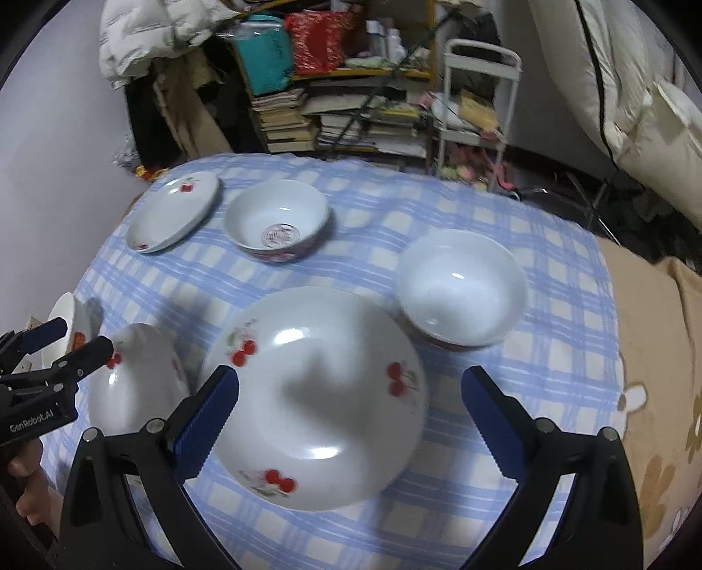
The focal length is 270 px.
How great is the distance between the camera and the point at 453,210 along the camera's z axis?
1.008 feet

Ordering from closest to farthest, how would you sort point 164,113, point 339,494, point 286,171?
point 339,494 < point 286,171 < point 164,113

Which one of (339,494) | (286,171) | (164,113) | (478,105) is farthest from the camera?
(164,113)

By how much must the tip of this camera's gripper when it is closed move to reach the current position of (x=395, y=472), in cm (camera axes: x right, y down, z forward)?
(3.1, 9.2, 3.0)

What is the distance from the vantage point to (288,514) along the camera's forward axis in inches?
6.49

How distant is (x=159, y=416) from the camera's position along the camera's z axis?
21.5 cm

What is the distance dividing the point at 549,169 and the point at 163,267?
4.686 feet

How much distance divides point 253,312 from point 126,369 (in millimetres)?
201

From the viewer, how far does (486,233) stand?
0.933 ft

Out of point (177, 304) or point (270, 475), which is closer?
point (270, 475)

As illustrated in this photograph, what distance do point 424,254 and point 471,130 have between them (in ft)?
2.03

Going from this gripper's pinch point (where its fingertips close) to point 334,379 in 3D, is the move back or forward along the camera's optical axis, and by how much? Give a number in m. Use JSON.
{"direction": "forward", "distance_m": 0.094}

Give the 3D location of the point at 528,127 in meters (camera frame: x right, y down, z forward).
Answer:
(0.779, -0.718, 0.836)

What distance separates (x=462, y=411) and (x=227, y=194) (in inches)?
16.38

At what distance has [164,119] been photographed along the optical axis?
0.72 m

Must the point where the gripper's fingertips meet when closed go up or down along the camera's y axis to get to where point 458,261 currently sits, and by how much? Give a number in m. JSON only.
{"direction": "up", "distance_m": 0.064}

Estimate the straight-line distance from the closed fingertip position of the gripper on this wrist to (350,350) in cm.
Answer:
10.6

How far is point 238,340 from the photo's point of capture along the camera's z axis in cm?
23.2

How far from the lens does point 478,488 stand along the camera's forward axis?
15.9 cm

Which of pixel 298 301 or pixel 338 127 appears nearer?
pixel 298 301

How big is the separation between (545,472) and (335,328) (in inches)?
8.22

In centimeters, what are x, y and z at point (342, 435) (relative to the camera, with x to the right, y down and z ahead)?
(-0.7, 11.8, 20.0)

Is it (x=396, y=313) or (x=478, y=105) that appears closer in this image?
(x=396, y=313)

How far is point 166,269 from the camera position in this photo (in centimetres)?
30.9

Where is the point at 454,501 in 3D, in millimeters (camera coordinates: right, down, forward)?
(84, 171, 158)

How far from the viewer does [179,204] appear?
39.0 centimetres

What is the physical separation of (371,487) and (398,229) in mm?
253
